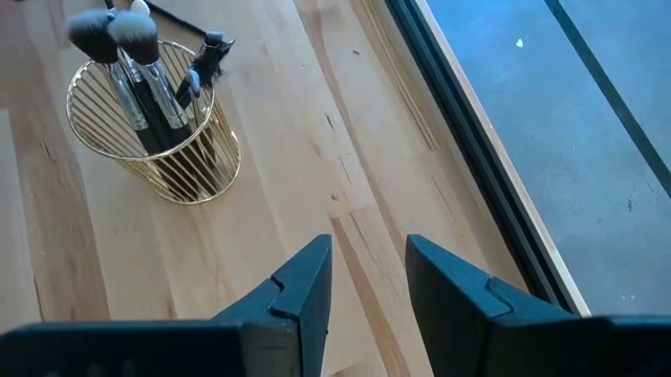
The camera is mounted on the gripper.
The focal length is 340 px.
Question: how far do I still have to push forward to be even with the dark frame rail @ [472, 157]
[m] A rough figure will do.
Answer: Something like 0.21 meters.

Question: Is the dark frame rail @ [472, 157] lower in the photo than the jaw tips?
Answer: No.

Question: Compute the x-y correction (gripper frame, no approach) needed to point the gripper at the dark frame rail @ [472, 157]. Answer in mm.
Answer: It's 110 millimeters right and 26 millimeters down.

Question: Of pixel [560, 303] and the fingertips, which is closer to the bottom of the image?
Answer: Pixel [560, 303] is nearer the bottom of the image than the fingertips.

